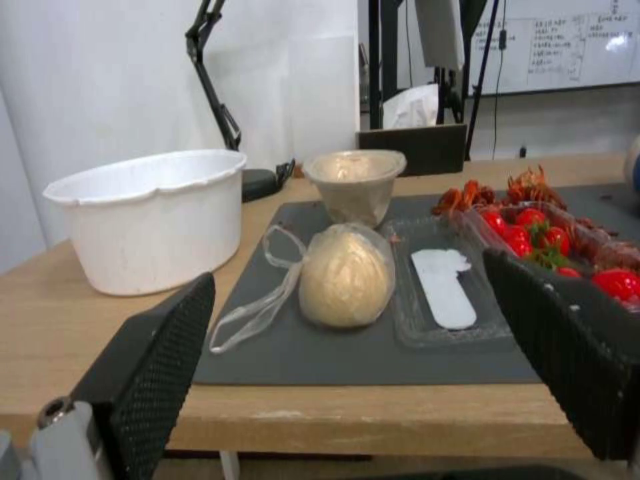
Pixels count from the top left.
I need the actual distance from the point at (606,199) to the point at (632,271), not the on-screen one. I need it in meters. 0.273 meters
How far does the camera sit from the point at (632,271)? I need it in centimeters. 27.4 centimeters
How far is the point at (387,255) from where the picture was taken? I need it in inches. 12.0 inches
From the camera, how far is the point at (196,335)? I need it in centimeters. 10.3 centimeters
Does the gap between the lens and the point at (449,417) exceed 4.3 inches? yep
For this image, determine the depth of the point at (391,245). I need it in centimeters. 41.5 centimeters
